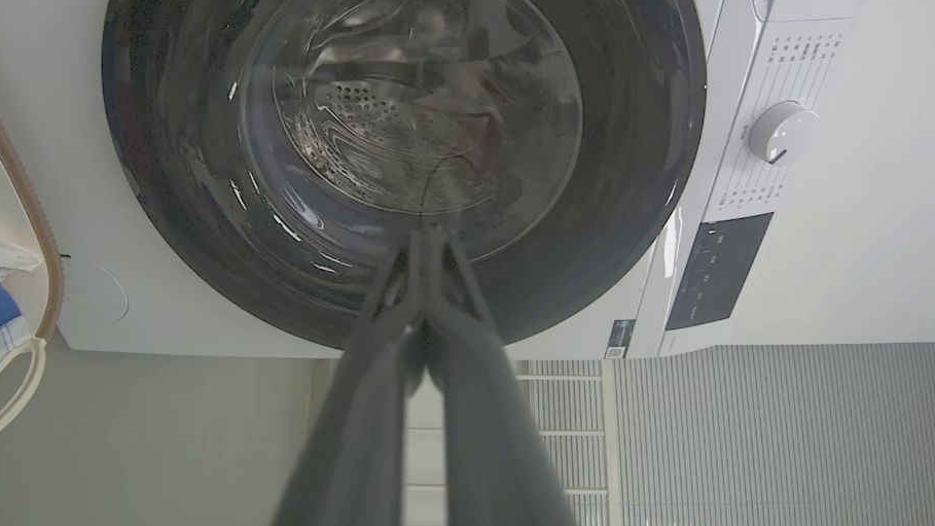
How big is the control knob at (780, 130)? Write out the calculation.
Actual span ≈ 5.6 cm
Edge pixels: (761, 157), (800, 104)
Span in pixels = √((800 − 761)² + (157 − 104)²) = 66 px
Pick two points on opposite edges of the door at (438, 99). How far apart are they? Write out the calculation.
Actual span ≈ 48.9 cm
Edge pixels: (103, 99), (705, 99)
Span in pixels = 705 − 103 = 602 px
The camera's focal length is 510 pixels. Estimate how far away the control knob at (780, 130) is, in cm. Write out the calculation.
Distance from the camera = focal length × actual span / span in pixels = 510 × 5.6 / 66 = 43.3 cm
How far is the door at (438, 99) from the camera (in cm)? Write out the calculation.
Distance from the camera = focal length × actual span / span in pixels = 510 × 48.9 / 602 = 41.4 cm
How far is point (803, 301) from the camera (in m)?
0.62
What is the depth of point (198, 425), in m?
1.01
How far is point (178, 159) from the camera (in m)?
0.44
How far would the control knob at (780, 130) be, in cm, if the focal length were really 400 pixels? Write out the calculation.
Distance from the camera = focal length × actual span / span in pixels = 400 × 5.6 / 66 = 33.9 cm
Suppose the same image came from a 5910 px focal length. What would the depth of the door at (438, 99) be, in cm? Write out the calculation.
Distance from the camera = focal length × actual span / span in pixels = 5910 × 48.9 / 602 = 480.1 cm
